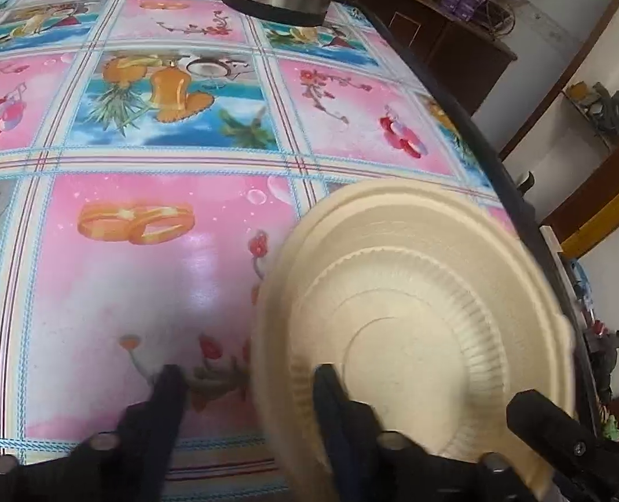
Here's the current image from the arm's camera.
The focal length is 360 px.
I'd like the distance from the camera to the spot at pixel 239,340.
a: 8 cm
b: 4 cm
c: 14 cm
c: 14 cm

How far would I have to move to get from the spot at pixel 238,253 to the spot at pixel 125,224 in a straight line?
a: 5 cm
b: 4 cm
a: 5 cm

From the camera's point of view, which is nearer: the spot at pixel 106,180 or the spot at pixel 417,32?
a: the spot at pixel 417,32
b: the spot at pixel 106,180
b: the spot at pixel 106,180

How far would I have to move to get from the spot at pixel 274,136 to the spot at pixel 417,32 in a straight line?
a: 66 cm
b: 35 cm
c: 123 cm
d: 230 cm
c: 123 cm

